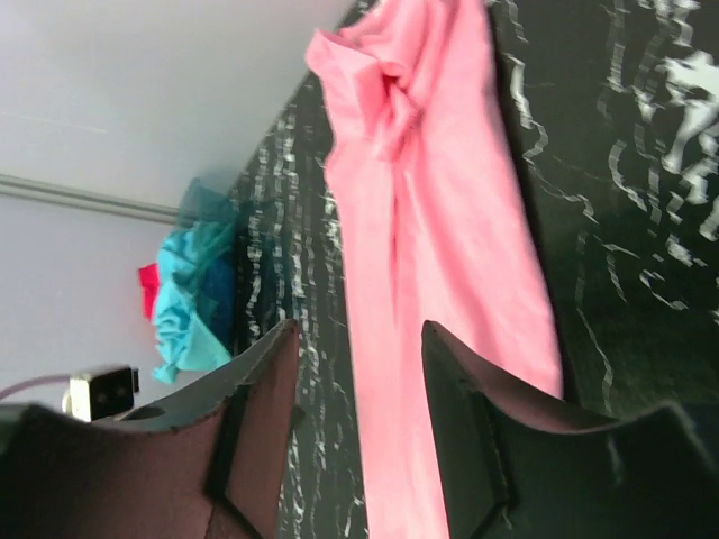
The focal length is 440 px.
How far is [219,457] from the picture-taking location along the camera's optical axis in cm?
6.9

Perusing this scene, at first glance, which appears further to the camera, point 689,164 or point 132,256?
point 132,256

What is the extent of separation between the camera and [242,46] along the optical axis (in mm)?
582

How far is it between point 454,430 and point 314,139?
21.14 inches

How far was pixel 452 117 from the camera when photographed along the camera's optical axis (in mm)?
338

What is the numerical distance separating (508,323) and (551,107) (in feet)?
0.456

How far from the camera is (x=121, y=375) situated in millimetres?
385

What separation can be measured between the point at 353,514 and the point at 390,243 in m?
0.249

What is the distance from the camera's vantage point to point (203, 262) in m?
0.743

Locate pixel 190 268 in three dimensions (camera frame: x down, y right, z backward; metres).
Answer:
(-0.009, -0.288, -0.728)

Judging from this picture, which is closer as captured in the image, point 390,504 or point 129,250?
point 390,504

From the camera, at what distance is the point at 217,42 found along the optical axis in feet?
1.870

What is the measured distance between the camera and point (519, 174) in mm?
289

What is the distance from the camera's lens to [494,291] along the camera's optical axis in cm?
28.3

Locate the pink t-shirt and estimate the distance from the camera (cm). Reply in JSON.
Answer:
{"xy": [437, 224], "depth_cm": 33.6}

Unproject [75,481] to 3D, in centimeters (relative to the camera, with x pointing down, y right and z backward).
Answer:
(1.9, -2.7, -4.0)

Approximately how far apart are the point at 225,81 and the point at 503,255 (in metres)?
0.530
